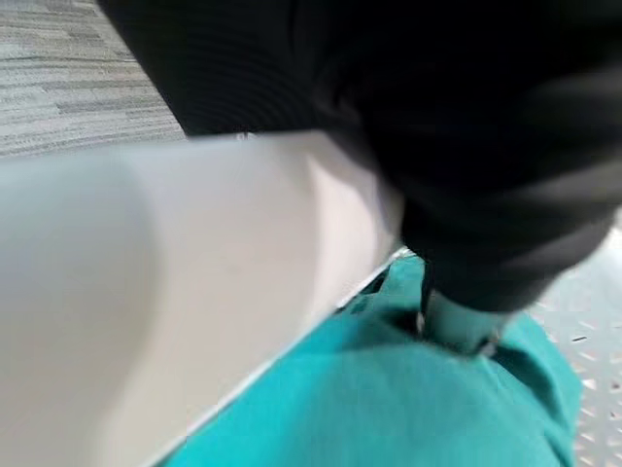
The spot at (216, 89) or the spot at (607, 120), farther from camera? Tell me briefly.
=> Looks like the spot at (216, 89).
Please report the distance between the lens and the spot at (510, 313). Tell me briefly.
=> Around 6.9cm.
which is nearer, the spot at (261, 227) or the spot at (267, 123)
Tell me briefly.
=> The spot at (261, 227) is nearer.
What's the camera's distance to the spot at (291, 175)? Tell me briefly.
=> Looks like 5.4cm.
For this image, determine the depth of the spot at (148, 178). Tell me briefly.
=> The camera is 4.6cm from the spot at (148, 178).
